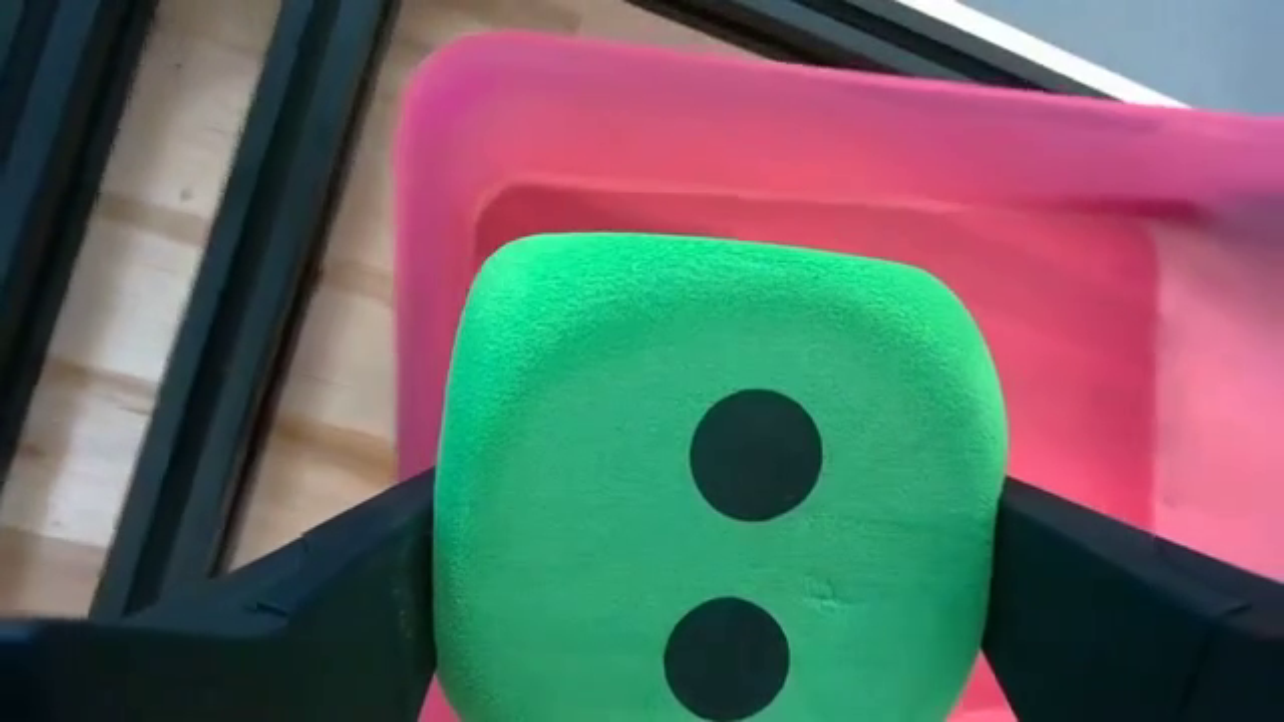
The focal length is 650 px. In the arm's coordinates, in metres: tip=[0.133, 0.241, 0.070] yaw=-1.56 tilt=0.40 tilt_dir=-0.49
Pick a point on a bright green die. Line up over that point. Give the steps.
Bright green die: at (723, 522)
Going straight down, the gripper lands at: (707, 480)
Gap right in the picture ≈ -0.005 m (measured parallel to the ground, though from here the point appears right of the landing spot)
Gap up in the picture ≈ -0.001 m
Picture right, in the arm's axes = (cos(yaw), sin(yaw)) = (cos(-1.56), sin(-1.56)) = (0.011, -1.000)
Picture up, in the arm's axes = (-sin(yaw), cos(yaw)) = (1.000, 0.011)
Move = gap right × picture right + gap up × picture up = -0.005 × (0.011, -1.000) + (-0.001) × (1.000, 0.011) = (-0.001, 0.005) m
Goal = tip + move = (0.133, 0.241) + (-0.001, 0.005) = (0.132, 0.246) m
Length of the move = √((-0.001)² + 0.005²) = 0.005 m
Already lined up (within 0.02 m)? 0.005 < 0.02, so yes
